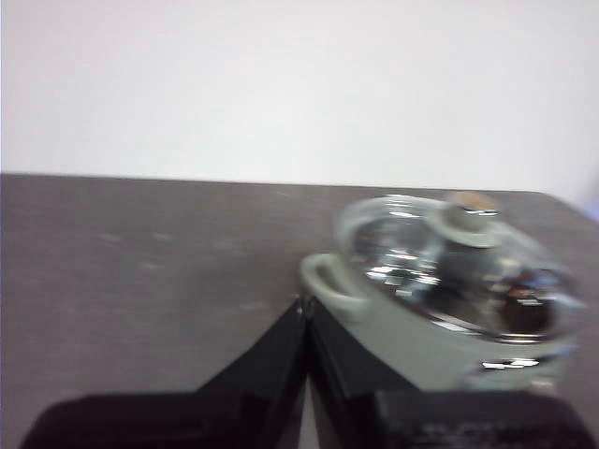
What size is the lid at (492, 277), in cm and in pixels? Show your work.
Real span ≈ 22.4 cm
Edges: (358, 202), (573, 323)
Span in pixels = √((573 - 358)² + (323 - 202)²) = 247 px
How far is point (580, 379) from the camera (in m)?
0.499
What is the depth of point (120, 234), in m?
0.572
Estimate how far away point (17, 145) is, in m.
0.644
